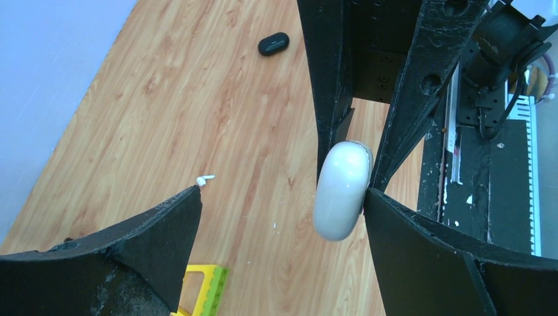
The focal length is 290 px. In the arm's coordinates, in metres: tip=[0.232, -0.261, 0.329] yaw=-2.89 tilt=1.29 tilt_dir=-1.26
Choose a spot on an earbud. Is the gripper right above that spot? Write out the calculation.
Earbud: pixel (345, 174)
Spot straight below the gripper: (321, 250)
Error right in the picture ≈ 0.033 m
Error up in the picture ≈ 0.004 m
Picture right, in the arm's axes = (cos(yaw), sin(yaw)) = (cos(-2.89), sin(-2.89)) = (-0.969, -0.249)
Picture up, in the arm's axes = (-sin(yaw), cos(yaw)) = (0.249, -0.969)
Move = error right × picture right + error up × picture up = 0.033 × (-0.969, -0.249) + 0.004 × (0.249, -0.969) = (-0.031, -0.012) m
New position = tip + move = (0.232, -0.261) + (-0.031, -0.012) = (0.201, -0.273) m
Distance to move = √((-0.031)² + (-0.012)²) = 0.033 m
Lined up (within 0.02 m)? 0.033 ≥ 0.02, so no
